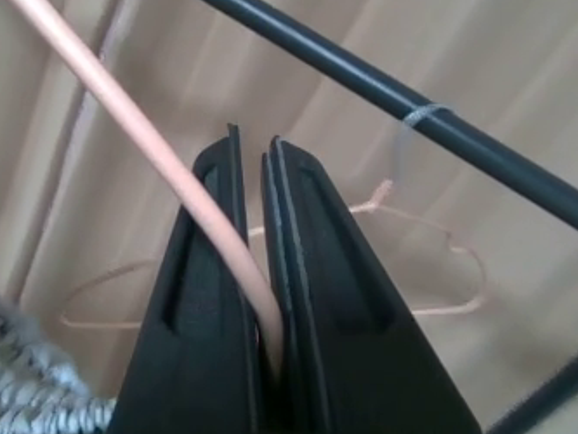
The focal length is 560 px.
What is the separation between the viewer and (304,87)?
588 mm

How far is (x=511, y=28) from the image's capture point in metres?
0.518

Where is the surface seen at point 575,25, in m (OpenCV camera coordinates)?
(0.242, -0.164, 0.503)

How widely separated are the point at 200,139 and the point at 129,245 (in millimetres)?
208

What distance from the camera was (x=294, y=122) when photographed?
61.4 cm

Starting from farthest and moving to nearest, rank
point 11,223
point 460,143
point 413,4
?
point 11,223, point 413,4, point 460,143

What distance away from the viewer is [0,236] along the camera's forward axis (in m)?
0.806

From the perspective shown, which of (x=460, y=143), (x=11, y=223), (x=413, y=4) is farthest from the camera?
(x=11, y=223)

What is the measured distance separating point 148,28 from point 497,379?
1.900ft

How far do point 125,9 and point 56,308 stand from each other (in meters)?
0.515

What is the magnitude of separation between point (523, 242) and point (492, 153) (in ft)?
1.032

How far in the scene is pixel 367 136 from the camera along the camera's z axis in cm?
60.6

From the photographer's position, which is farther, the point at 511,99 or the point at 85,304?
the point at 85,304

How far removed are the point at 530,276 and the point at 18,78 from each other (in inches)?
24.88

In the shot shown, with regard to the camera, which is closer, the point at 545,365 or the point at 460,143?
the point at 460,143

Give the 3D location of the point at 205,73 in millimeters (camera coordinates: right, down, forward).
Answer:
(-90, -155, 597)

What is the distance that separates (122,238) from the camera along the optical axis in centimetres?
76.6

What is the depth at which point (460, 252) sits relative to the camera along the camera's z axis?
653 mm

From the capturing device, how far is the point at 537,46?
1.709ft

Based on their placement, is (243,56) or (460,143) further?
(243,56)

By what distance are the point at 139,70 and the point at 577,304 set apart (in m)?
0.541

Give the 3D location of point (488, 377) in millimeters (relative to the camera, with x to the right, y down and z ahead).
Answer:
(237, 192, 725)

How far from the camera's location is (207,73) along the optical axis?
23.50 inches
